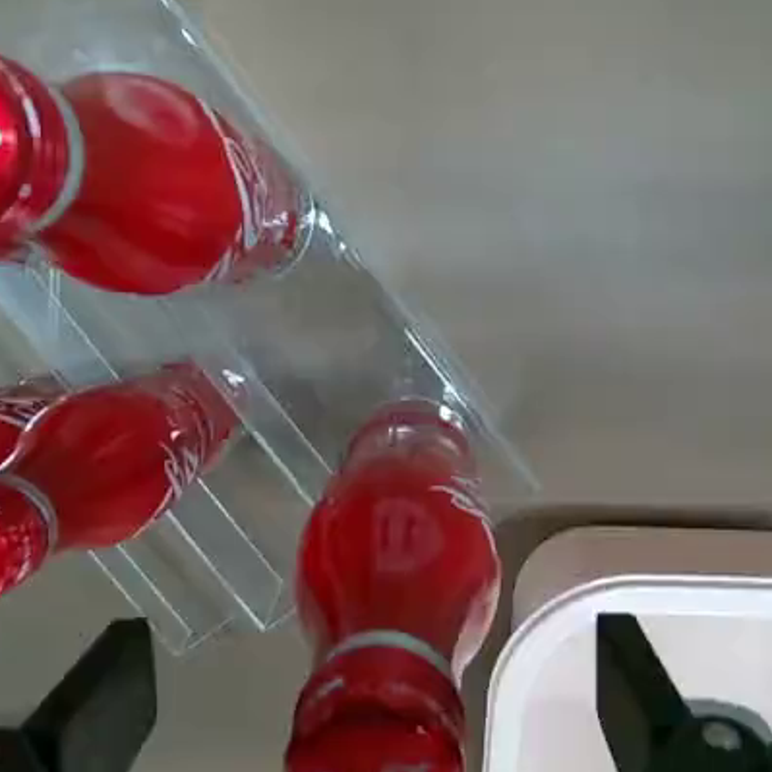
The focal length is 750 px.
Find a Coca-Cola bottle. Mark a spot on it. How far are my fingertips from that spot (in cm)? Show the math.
Where the fingertips would meet: at (381, 619), depth ≈ 15.6 cm
Coca-Cola bottle: at (107, 459), depth ≈ 22.5 cm
Forward = object depth - fingertip depth = 22.5 - 15.6 = 6.9 cm
Right of the fingertips ≈ -8.6 cm
Down from the fingertips ≈ -2.4 cm
Distance = √(forward² + right² + down²) = √(6.9² + (-8.6)² + (-2.4)²) = 11.3 cm
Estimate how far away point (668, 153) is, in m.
0.415
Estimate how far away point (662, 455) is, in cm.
44.0
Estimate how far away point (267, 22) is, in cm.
41.2
